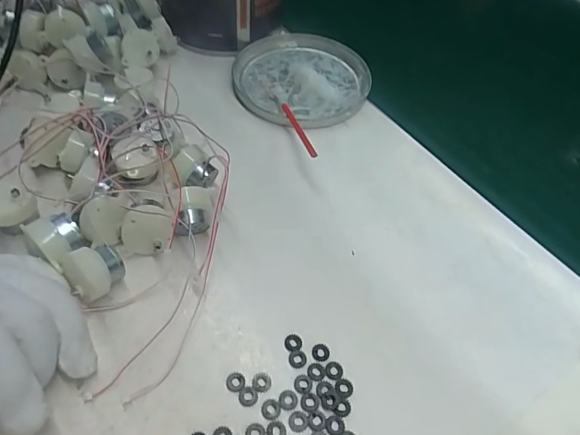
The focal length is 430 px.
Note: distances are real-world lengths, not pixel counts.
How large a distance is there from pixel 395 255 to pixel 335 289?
0.167 feet

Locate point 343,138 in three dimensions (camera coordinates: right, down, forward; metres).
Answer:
(0.048, -0.071, 0.384)

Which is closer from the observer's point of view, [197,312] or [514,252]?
[197,312]

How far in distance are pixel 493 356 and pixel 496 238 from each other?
3.76 inches

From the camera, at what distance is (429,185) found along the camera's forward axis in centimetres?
34.4

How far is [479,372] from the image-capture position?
25.8cm

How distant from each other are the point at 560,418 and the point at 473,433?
2.14 inches

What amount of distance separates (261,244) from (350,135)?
149 mm

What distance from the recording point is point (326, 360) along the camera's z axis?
0.26 meters

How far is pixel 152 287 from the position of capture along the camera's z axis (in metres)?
0.28

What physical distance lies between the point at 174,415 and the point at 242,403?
37 mm

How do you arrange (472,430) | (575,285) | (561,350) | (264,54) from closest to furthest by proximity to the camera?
(472,430)
(561,350)
(575,285)
(264,54)

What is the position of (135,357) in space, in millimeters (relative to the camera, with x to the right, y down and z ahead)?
(-90, 81, 248)

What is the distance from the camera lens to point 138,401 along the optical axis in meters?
0.23

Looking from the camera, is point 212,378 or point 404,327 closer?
point 212,378

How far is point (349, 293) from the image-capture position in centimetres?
28.5

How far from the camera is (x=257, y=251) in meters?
0.29

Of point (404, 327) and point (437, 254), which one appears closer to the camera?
point (404, 327)

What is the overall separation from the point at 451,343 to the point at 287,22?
0.38m

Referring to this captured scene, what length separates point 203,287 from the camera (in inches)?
10.90

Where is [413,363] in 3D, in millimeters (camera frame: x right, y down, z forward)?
(75, 88, 259)

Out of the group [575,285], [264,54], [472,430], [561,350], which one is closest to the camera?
[472,430]

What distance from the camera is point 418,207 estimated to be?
329mm
